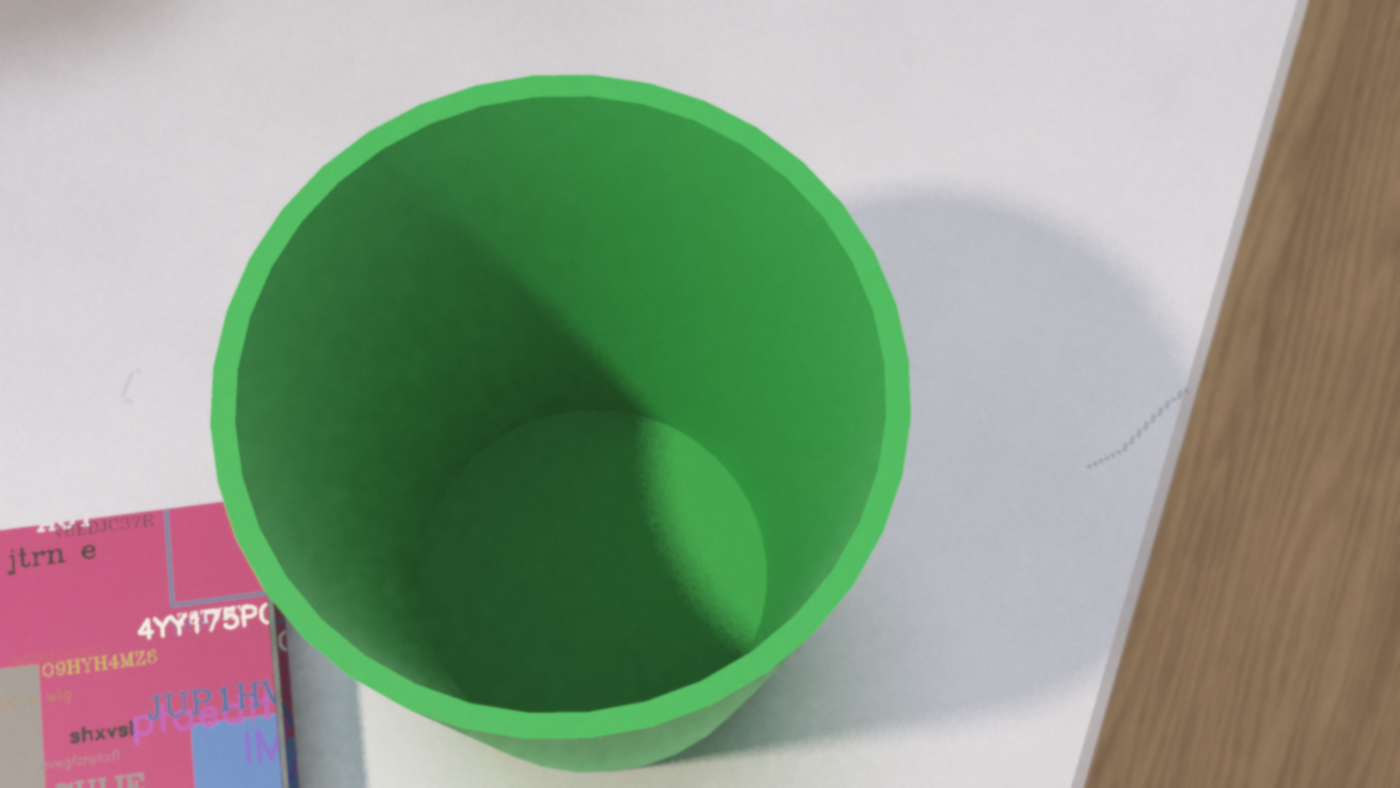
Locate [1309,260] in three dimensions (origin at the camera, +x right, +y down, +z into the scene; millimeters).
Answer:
(293, -64, 1248)

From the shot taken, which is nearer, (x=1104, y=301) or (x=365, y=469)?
(x=365, y=469)

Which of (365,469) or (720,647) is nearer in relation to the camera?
(365,469)

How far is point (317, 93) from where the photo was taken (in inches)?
16.68

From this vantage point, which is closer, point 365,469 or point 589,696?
point 365,469

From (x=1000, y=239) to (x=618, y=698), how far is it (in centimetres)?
9.6

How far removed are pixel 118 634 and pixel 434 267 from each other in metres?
0.076

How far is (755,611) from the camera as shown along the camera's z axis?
1.285 feet

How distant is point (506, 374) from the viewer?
0.385m

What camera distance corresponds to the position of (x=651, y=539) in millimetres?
395

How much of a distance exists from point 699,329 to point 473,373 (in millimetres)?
35

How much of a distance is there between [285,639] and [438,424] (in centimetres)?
4.2

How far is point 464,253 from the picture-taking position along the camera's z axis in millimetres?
351

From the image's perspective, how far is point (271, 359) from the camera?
1.059ft

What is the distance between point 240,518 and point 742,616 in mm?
106

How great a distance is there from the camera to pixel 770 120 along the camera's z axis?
42.2cm

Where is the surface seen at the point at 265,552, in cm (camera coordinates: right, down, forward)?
(-5.1, 1.9, 30.5)

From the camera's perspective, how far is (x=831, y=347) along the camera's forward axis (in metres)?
0.334

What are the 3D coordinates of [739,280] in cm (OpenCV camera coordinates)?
(0.5, -1.5, 34.9)

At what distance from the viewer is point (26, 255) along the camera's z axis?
0.415 meters

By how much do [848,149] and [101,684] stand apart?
0.475 feet
